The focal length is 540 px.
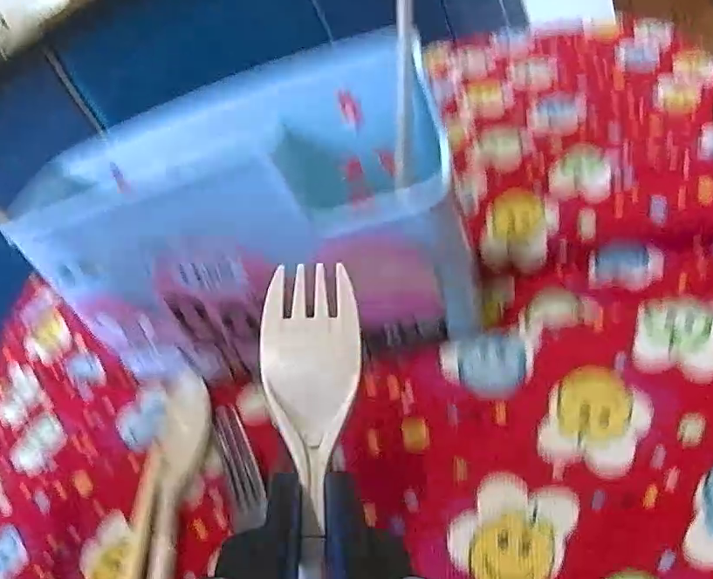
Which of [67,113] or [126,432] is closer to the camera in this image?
[126,432]

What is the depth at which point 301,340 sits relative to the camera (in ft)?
0.46

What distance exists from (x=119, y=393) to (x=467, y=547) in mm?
200

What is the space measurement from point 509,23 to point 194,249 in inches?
58.19

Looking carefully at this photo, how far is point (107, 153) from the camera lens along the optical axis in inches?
9.33

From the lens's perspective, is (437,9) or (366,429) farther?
(437,9)

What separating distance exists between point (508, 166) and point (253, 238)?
0.528 ft

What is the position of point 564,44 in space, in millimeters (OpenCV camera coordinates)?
(173, -205, 385)

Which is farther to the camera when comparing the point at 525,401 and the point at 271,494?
the point at 525,401

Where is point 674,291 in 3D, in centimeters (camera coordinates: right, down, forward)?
(13.3, -0.3, 19.6)

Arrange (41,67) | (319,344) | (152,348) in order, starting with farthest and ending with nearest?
1. (41,67)
2. (152,348)
3. (319,344)

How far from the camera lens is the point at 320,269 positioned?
0.506 feet

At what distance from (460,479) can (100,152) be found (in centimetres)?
21.8

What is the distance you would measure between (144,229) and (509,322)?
0.15 metres

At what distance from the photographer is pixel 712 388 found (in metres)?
0.15

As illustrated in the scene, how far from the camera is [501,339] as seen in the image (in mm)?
200

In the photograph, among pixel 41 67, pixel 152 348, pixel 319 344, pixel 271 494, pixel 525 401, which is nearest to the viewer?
pixel 271 494

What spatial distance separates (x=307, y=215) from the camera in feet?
0.58

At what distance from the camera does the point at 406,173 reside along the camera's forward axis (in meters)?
0.22

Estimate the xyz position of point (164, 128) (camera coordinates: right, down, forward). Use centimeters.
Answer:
(-8.5, -7.5, 22.5)

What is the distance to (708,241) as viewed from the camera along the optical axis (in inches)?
8.29

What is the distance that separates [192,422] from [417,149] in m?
0.15

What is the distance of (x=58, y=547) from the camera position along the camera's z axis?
20.0cm
